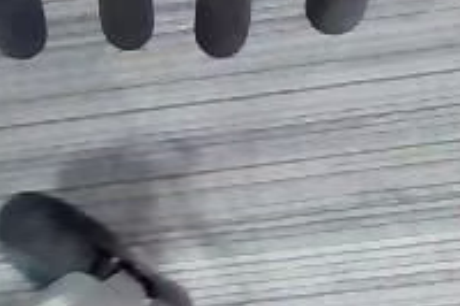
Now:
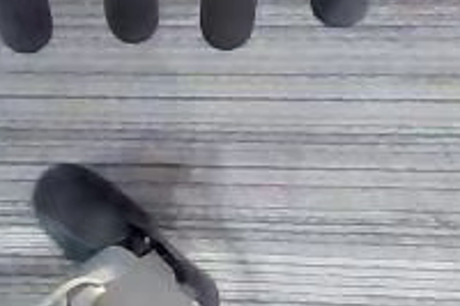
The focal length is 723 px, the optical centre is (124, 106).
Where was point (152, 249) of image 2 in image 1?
[120, 268]
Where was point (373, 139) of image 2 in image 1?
[325, 125]
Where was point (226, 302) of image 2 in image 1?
out of view
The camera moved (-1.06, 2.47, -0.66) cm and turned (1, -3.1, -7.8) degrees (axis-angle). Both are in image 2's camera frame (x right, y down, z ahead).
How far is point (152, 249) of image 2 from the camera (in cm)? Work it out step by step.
Match in image 1: (120, 268)
Lens distortion: small
Corrected for the turn = (120, 268) rotated by (-1, 3.1, 7.8) degrees = (136, 282)
Parallax in y = 282 − 249 = 33 px
Pixels from centre = 282 − 106 = 176 px
Depth = (focal length × move down − pixels from centre × move ahead) / parallax = (723 × 2.47 − 176 × (-0.66)) / 33 = (1785.81 − (-116.16)) / 33 = 1901.97 / 33 = 57.6 cm
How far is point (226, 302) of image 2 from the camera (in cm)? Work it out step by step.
Match in image 1: out of view, so can't triangulate
Depth ≈ 59.3 cm
